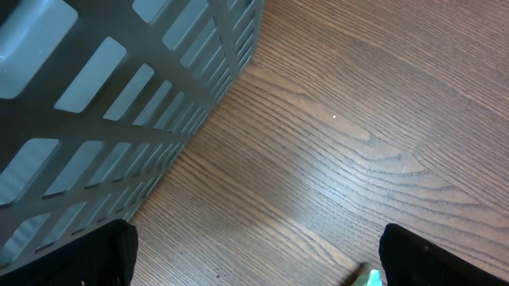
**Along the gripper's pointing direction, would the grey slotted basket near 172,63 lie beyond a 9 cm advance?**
No.

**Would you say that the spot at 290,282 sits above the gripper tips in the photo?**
No.

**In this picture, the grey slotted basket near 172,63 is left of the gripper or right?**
Relative to the end effector, the grey slotted basket near 172,63 falls on the left.

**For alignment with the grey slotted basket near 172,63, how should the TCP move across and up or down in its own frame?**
The alignment correction needed for the grey slotted basket near 172,63 in the tool frame is 4.3 cm to the left and 5.1 cm up.

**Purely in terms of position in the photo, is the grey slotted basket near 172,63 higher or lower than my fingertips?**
The grey slotted basket near 172,63 is higher in the photo.

